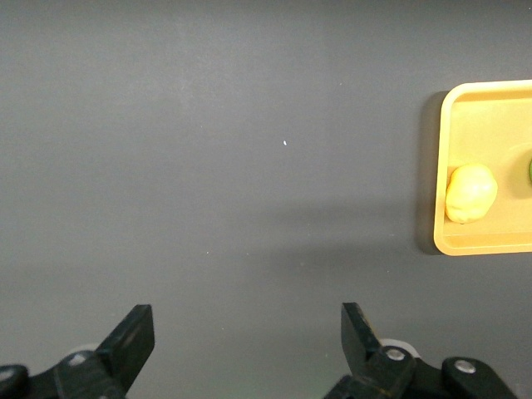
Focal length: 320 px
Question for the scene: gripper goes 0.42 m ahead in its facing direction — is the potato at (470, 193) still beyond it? no
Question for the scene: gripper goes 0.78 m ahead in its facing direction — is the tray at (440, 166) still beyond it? no
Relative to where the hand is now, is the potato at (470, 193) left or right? Relative to the end effector, the potato at (470, 193) falls on the right.
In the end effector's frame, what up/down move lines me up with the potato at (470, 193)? The TCP, moving up or down in the gripper frame to center on the potato at (470, 193), needs to go 0.050 m up.
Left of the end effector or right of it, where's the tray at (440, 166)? Relative to the gripper, the tray at (440, 166) is on the right.
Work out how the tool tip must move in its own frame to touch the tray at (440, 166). Measured from the fingertips in the gripper frame, the tray at (440, 166) lies 0.269 m right, 0.089 m up and 0.328 m forward.
